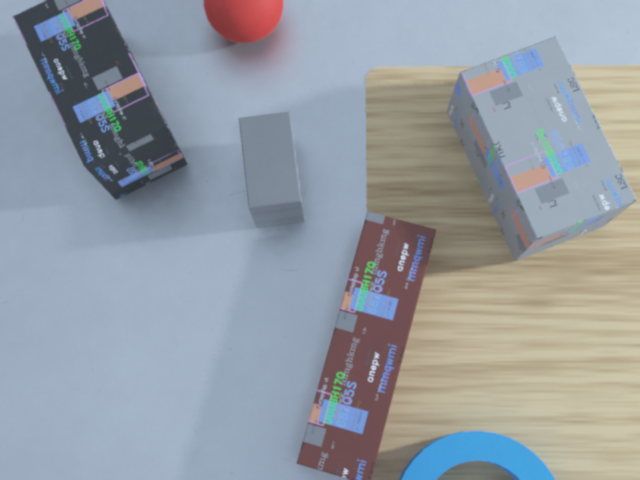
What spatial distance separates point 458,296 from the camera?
631 mm

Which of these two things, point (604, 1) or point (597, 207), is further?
point (604, 1)

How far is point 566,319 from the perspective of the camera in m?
0.63

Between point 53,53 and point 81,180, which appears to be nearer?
point 53,53

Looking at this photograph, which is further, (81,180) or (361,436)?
(81,180)

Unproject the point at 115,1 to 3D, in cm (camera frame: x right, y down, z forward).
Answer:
(-16.4, -19.1, 69.1)

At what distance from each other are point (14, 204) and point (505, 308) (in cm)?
37.6

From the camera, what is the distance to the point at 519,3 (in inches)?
26.91

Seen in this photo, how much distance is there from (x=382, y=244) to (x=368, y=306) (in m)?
0.04

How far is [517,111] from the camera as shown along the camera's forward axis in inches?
22.99

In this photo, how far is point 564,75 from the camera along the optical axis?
58.9 cm

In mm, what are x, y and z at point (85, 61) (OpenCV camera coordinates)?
(-160, -122, 588)

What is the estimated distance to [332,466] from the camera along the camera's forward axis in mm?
569

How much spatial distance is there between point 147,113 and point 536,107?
0.26 metres

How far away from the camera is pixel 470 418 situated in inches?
24.09

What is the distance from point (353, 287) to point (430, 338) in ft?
0.25

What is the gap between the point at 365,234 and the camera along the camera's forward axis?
1.981 ft
